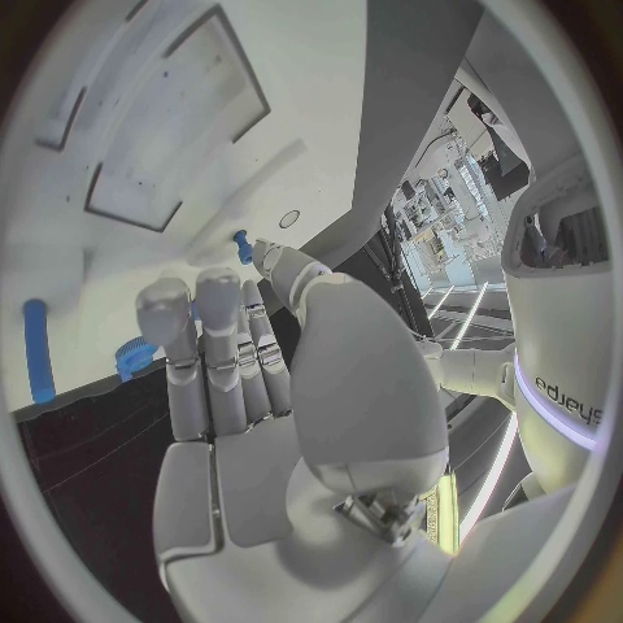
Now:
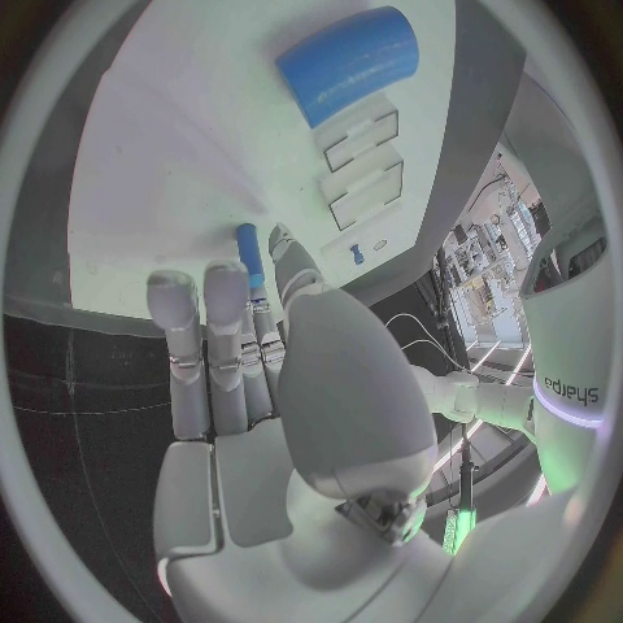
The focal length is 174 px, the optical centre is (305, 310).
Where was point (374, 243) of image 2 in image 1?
[281, 216]
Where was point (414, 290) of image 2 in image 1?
[364, 255]
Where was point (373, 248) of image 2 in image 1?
[281, 226]
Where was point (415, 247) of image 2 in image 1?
[353, 211]
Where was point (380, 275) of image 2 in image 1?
[314, 252]
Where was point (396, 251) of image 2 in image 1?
[325, 220]
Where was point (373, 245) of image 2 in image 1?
[279, 223]
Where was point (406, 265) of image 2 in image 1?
[347, 233]
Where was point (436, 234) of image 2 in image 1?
[381, 189]
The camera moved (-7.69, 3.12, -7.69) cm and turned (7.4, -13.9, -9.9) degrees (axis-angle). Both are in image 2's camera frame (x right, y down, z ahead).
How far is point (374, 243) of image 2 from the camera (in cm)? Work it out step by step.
In image 1: (281, 216)
Lens distortion: too large to triangulate
Estimated depth ≈ 23.7 cm
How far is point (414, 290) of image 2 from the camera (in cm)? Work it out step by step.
In image 1: (364, 255)
Lens distortion: too large to triangulate
Estimated depth ≈ 69.0 cm
